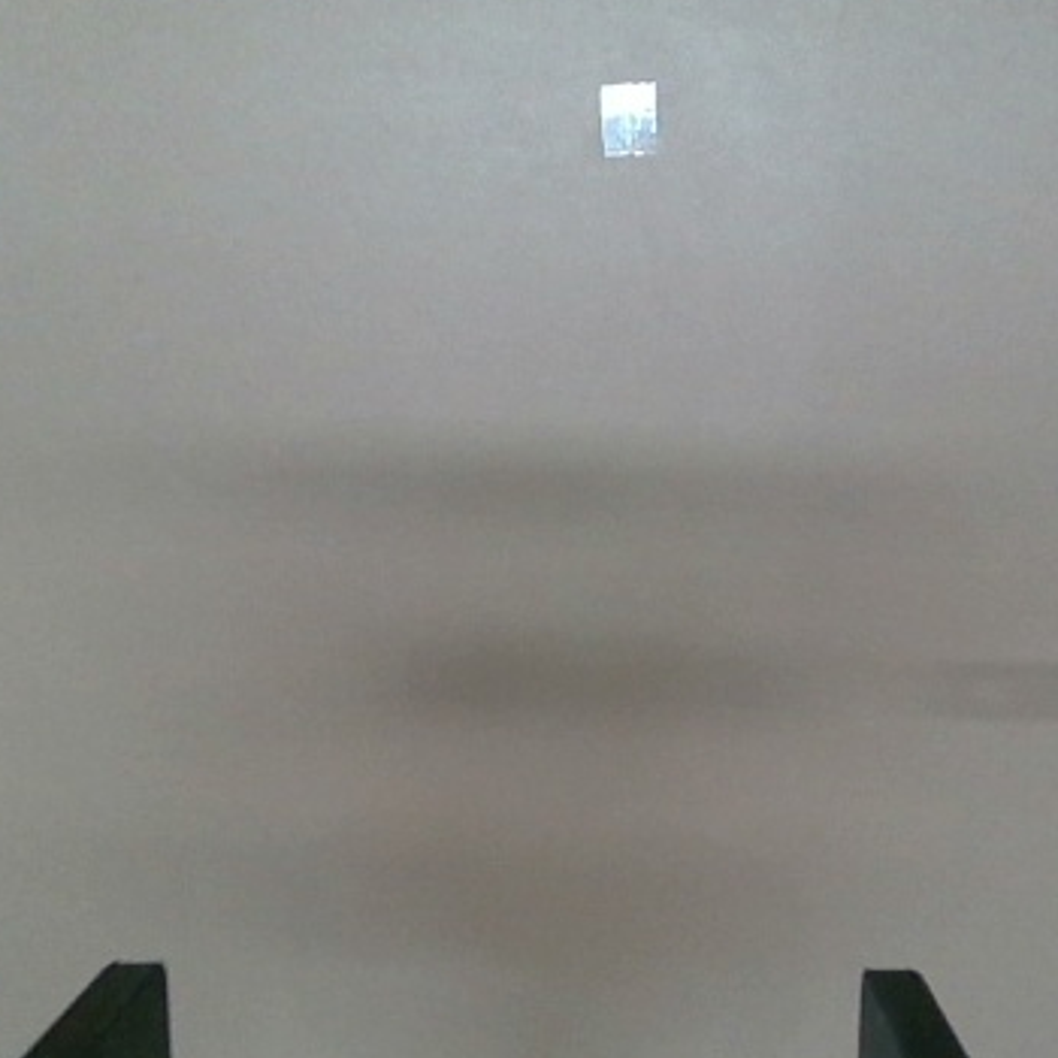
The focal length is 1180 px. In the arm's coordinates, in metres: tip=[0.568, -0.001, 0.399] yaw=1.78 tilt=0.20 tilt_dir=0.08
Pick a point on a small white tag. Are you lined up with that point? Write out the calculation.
Small white tag: pixel (633, 116)
Going straight down, the gripper lands at: (592, 439)
Offset right in the image ≈ 0.021 m
Offset up in the image ≈ 0.145 m
Image right, in the arm's axes = (cos(yaw), sin(yaw)) = (cos(1.78), sin(1.78)) = (-0.208, 0.978)
Image up, in the arm's axes = (-sin(yaw), cos(yaw)) = (-0.978, -0.208)
Move = offset right · image right + offset up · image up = 0.021 · (-0.208, 0.978) + 0.145 · (-0.978, -0.208) = (-0.146, -0.010) m
New position = tip + move = (0.568, -0.001) + (-0.146, -0.010) = (0.422, -0.011) m
Distance to move = √((-0.146)² + (-0.010)²) = 0.146 m
Lined up (within 0.02 m)? 0.146 ≥ 0.02, so no
